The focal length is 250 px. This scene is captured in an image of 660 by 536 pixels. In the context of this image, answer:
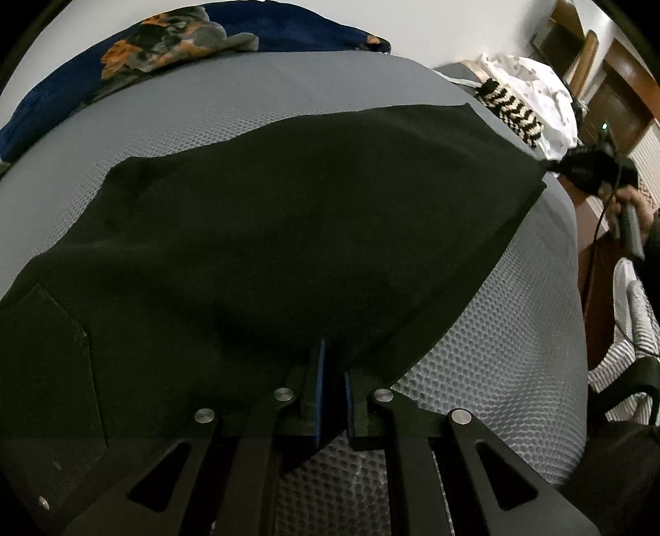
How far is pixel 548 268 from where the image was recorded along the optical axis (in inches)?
8.51

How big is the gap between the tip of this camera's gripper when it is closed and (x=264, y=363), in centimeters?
3.5

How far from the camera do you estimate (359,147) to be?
207mm

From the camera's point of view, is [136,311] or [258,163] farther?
[258,163]

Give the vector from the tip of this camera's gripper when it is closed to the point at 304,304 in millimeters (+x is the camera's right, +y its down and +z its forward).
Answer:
(-13, -22, 2)

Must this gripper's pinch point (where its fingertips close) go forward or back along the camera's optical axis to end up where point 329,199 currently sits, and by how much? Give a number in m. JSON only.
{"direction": "forward", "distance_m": 0.041}

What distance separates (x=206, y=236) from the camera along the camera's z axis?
138mm

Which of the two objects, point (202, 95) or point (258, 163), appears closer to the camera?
point (258, 163)

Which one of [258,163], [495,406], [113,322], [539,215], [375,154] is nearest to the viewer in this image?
[113,322]

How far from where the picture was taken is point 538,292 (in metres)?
0.194

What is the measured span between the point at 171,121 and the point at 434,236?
0.286 meters

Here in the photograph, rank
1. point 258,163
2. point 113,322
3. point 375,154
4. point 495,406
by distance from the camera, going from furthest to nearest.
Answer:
1. point 375,154
2. point 258,163
3. point 495,406
4. point 113,322

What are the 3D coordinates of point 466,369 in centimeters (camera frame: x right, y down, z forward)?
(9.1, 6.0, 14.5)

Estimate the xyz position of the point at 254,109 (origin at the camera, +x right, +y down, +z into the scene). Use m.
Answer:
(-0.082, -0.184, 0.225)

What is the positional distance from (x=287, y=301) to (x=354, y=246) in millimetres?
54

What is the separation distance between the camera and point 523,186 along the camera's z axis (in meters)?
0.247

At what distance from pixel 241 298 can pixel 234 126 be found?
0.604 feet

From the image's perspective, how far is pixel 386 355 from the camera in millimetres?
131

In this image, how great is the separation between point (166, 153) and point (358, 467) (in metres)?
0.276

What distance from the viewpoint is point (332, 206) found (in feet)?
0.554

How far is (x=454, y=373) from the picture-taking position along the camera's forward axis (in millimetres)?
143

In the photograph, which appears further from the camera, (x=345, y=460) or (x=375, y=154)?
(x=375, y=154)

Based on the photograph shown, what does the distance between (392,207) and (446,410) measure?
0.145 m

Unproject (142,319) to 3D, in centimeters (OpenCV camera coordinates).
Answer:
(-10.5, 2.3, 11.4)

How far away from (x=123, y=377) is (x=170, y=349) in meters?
0.038

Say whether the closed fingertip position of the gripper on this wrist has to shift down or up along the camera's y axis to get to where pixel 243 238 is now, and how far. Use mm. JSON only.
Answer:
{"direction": "up", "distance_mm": 58}

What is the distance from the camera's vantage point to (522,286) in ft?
0.623
